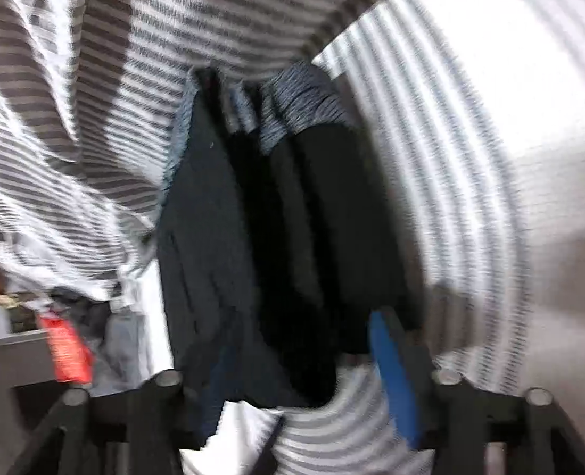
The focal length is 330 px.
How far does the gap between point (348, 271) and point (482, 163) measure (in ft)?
0.258

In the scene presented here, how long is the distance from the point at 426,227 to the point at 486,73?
3.30 inches

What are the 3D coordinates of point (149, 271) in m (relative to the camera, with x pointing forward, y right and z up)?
(0.589, -0.276, -0.065)

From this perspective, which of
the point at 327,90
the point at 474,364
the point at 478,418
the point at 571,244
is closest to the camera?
the point at 478,418

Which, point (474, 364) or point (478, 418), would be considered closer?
point (478, 418)

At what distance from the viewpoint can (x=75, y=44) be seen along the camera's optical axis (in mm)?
155

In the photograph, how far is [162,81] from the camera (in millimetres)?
207

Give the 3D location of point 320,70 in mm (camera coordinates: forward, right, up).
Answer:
(177, 16, 99)

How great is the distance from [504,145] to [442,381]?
0.345 ft

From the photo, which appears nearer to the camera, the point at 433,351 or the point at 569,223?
the point at 569,223

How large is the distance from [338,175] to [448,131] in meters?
0.060

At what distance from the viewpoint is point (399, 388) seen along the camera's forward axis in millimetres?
79

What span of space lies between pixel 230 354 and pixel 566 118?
155 mm

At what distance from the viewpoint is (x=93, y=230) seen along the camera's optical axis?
0.449m

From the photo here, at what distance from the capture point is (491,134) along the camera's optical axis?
0.404 feet

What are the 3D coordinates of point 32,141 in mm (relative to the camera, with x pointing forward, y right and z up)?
(226, -244, 88)

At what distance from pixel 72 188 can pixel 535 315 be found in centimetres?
49.4

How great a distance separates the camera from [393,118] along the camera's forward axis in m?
0.170

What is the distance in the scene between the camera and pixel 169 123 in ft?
0.831

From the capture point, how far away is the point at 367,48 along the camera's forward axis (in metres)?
0.184

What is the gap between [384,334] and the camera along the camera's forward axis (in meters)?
0.100

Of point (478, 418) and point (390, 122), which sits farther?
point (390, 122)

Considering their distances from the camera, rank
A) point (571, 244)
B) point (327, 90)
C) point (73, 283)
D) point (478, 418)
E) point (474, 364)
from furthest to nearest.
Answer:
point (73, 283)
point (327, 90)
point (474, 364)
point (571, 244)
point (478, 418)
